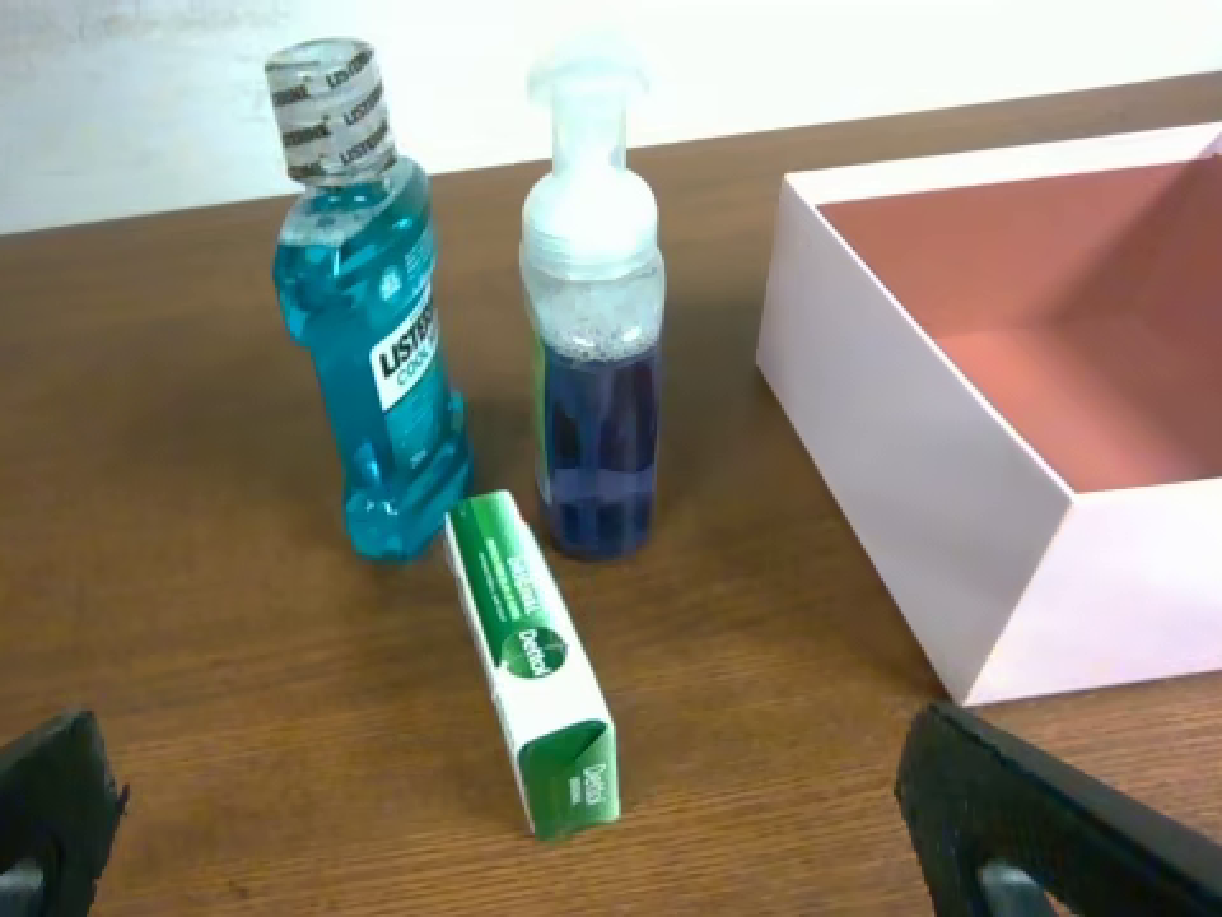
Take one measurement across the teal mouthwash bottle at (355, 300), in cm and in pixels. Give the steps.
Physical size ≈ 4.5 cm
Edge pixels: (284, 312), (427, 289)
Size in pixels = sqrt((427 - 284)^2 + (312 - 289)^2) = 145 px
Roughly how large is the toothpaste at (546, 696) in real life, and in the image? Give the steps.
Physical size ≈ 10.0 cm
Edge pixels: (485, 496), (586, 827)
Size in pixels = sqrt((586 - 485)^2 + (827 - 496)^2) = 346 px
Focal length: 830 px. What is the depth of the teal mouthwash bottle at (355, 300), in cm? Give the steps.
Depth = focal length * physical size / size in pixels = 830 * 4.5 / 145 = 25.8 cm
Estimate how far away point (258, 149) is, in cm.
57.0
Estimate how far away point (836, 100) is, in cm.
60.4
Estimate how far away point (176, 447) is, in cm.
38.5
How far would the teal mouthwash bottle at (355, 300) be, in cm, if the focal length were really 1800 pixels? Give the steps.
Depth = focal length * physical size / size in pixels = 1800 * 4.5 / 145 = 55.9 cm
